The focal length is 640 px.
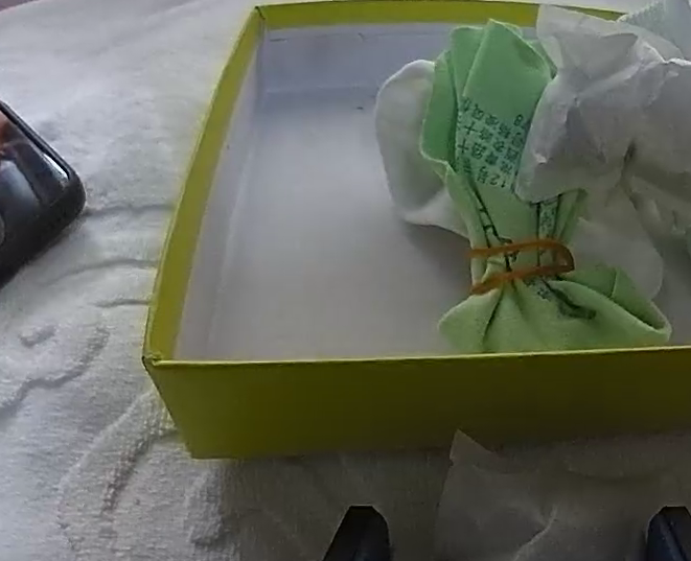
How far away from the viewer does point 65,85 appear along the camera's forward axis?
253 mm

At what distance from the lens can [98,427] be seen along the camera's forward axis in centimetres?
14.4

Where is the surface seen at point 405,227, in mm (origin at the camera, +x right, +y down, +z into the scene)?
(16, -14, 174)

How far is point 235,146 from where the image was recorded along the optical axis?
0.186 m

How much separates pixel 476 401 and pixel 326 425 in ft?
0.094

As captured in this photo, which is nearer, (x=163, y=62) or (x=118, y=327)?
(x=118, y=327)

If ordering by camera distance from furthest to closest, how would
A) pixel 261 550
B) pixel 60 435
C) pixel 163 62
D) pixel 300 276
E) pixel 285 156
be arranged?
1. pixel 163 62
2. pixel 285 156
3. pixel 300 276
4. pixel 60 435
5. pixel 261 550

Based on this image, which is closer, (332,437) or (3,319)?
(332,437)

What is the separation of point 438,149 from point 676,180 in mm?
55

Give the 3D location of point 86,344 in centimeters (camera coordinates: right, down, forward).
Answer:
(-6.9, 1.5, 16.0)

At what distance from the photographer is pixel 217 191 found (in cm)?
16.8

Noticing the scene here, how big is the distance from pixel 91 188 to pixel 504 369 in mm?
155

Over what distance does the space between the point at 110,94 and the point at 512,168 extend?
0.174m

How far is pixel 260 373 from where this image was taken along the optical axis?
0.352 ft

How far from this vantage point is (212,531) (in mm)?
126

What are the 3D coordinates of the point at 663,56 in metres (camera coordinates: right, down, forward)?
(0.064, -0.050, 0.119)

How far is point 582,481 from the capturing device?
108mm

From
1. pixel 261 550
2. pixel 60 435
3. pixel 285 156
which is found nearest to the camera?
pixel 261 550

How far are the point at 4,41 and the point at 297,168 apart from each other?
0.222 m

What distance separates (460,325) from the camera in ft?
0.437

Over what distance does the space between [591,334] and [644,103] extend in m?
0.049

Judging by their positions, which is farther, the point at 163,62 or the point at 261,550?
the point at 163,62

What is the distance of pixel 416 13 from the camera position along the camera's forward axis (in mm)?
209
